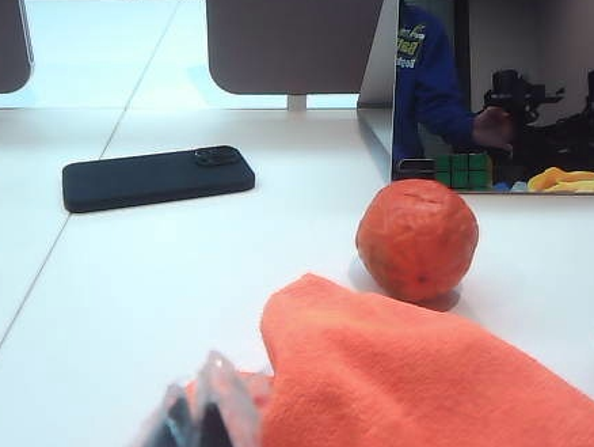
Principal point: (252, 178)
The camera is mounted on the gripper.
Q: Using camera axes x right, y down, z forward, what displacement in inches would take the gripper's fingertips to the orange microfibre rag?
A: (2.8, 2.3, 6.5)
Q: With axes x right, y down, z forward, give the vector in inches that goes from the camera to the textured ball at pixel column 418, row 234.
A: (3.8, 1.3, 14.0)
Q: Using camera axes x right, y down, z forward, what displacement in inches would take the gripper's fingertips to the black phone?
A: (-4.6, -1.3, 16.8)
